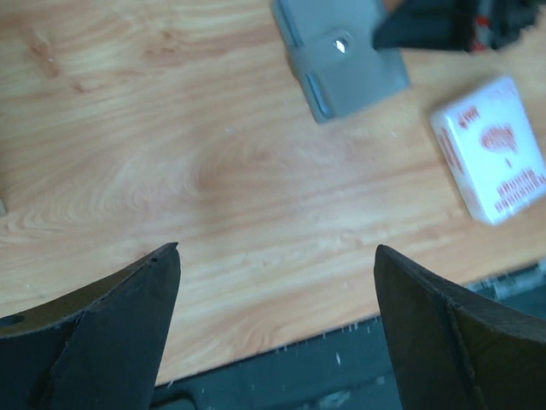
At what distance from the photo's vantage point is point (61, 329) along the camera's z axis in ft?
0.223

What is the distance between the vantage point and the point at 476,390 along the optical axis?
2.79 inches

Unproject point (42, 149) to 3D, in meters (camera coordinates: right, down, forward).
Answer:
(-0.177, -0.042, 0.284)

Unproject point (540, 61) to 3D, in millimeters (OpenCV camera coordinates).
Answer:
(252, -136, 340)

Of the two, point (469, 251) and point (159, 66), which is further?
point (469, 251)

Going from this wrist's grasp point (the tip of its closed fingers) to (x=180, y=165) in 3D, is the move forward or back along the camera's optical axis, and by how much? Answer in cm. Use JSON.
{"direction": "forward", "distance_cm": 15.3}

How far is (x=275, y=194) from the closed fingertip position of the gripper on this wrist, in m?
0.172

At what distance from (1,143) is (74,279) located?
0.117 m

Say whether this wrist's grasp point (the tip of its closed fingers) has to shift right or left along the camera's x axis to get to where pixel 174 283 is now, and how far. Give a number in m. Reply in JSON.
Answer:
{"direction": "left", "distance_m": 0.038}

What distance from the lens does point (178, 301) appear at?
12.50 inches

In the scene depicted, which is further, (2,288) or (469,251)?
(469,251)

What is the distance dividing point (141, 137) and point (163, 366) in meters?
0.198

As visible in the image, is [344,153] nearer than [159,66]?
No

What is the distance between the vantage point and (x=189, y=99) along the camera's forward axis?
0.296m

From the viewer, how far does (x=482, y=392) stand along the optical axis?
69 mm

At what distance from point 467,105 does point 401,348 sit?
260mm

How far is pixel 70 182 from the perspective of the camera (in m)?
0.291

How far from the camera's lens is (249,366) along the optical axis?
0.335 m

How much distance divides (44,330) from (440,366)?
0.278ft

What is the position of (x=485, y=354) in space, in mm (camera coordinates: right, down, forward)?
(40, 28, 68)

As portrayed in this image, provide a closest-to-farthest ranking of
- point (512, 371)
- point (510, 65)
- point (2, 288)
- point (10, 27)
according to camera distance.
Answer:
point (512, 371) → point (10, 27) → point (2, 288) → point (510, 65)

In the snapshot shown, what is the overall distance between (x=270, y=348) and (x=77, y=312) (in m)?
0.283

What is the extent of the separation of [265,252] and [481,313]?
0.250 m

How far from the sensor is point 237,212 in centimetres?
31.5

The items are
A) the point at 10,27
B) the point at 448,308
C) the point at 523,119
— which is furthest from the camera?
the point at 523,119

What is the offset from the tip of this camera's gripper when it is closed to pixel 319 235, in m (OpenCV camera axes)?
(0.040, 0.008, 0.180)

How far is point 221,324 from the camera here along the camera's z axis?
12.86 inches
